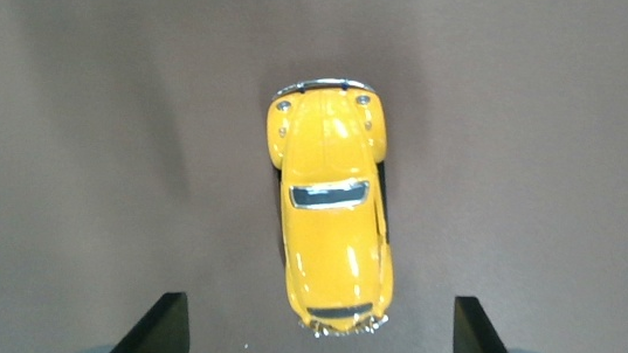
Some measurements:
how long the yellow beetle car in real life
A. 10.8 cm
B. 5.1 cm
C. 2.4 cm
D. 22.7 cm
=> A. 10.8 cm
